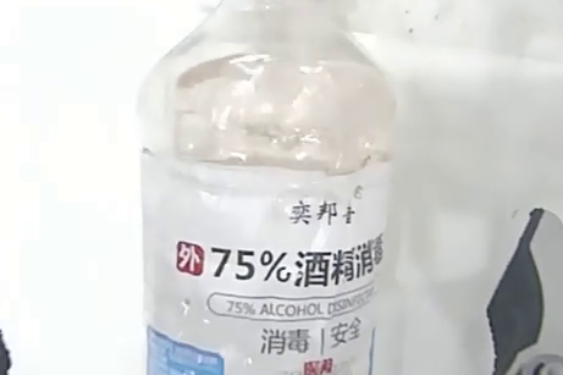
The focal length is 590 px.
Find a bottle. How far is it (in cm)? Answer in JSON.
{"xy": [268, 116], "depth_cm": 12.5}
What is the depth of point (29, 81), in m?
0.199
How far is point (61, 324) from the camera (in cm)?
21.7
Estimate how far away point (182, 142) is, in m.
0.128
